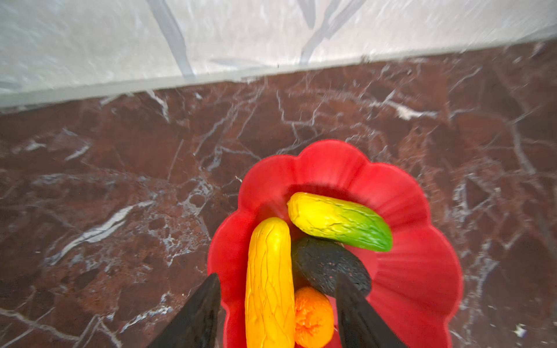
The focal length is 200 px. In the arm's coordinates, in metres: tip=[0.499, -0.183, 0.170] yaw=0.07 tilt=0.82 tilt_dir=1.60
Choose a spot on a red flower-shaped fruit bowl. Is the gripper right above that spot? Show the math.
Red flower-shaped fruit bowl: at (414, 296)
Going straight down, the gripper lands at: (270, 268)
Offset right in the picture ≈ 0.158 m
Offset up in the picture ≈ -0.029 m
Picture right, in the arm's axes = (cos(yaw), sin(yaw)) = (cos(0.07), sin(0.07)) = (0.998, 0.070)
Picture up, in the arm's axes = (-sin(yaw), cos(yaw)) = (-0.070, 0.998)
Move = offset right × picture right + offset up × picture up = 0.158 × (0.998, 0.070) + (-0.029) × (-0.070, 0.998) = (0.160, -0.018) m
New position = tip + move = (0.499, -0.183) + (0.160, -0.018) = (0.659, -0.201) m
Distance to move = √(0.160² + (-0.018)²) = 0.161 m
Lined up (within 0.02 m)? 0.161 ≥ 0.02, so no
